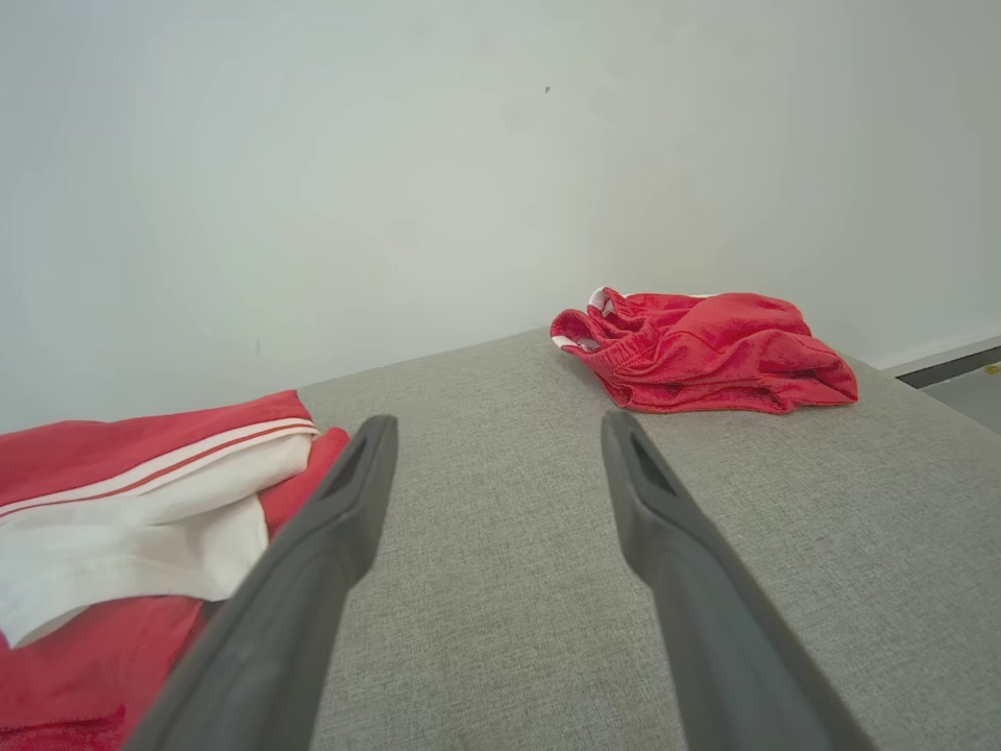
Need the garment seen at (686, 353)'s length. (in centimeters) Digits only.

18.1

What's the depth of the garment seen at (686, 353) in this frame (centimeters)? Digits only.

31.0

